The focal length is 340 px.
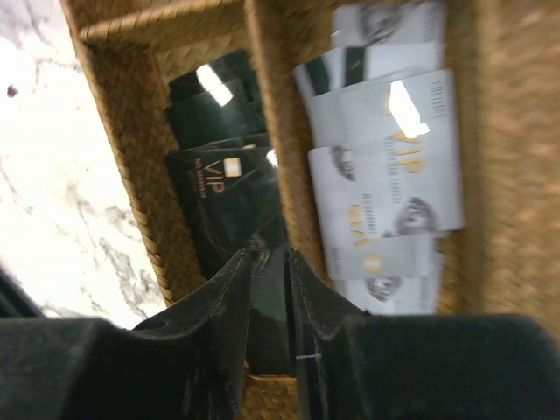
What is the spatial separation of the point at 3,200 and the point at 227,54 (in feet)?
0.755

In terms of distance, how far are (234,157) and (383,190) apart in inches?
3.50

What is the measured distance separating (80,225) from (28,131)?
0.255 ft

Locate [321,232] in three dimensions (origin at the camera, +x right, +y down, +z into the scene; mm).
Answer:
(24, 12, 214)

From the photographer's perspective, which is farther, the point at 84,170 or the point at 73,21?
the point at 84,170

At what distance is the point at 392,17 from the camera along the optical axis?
17.4cm

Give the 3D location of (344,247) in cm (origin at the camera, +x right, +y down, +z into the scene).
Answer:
(3.8, 2.1, 21.2)

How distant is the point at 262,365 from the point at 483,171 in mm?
214

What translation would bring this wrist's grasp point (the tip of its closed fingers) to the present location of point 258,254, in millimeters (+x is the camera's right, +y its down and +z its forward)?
(-10, 8, 76)

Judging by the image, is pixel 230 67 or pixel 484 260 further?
pixel 230 67

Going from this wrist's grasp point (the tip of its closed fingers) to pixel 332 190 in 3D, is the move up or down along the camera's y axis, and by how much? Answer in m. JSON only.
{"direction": "up", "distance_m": 0.032}

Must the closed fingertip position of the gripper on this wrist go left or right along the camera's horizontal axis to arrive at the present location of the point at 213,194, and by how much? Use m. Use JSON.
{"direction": "left", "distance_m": 0.038}

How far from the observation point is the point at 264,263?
227mm

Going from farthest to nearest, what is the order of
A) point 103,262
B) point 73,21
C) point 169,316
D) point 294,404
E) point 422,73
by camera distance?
point 103,262, point 294,404, point 422,73, point 73,21, point 169,316

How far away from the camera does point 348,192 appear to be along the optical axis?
19.9 cm

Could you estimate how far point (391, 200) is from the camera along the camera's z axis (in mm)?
195

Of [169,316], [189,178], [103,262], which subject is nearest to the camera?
[169,316]

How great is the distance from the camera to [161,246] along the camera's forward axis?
193mm

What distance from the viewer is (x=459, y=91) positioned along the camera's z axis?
0.163m

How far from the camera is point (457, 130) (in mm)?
175

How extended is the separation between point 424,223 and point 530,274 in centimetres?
7.5

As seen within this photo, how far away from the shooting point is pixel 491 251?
0.148m

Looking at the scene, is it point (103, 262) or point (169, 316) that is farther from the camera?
point (103, 262)

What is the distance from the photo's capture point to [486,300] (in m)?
0.157

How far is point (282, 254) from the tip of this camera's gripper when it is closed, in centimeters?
7.2

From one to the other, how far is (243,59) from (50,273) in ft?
0.823

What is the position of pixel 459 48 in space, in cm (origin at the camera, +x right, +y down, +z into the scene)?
(8.0, -7.4, 15.4)
